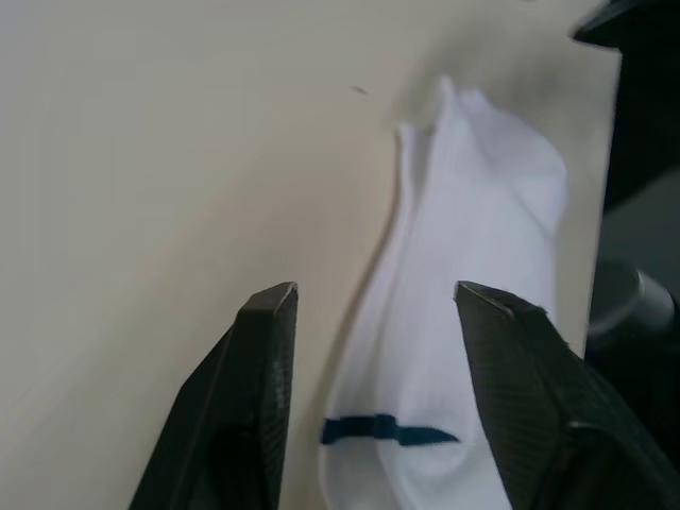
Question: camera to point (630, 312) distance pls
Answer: 376 millimetres

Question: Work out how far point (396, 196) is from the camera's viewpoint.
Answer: 230 millimetres

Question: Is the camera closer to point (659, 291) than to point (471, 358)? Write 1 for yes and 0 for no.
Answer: 0

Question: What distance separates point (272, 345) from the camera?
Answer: 69 millimetres

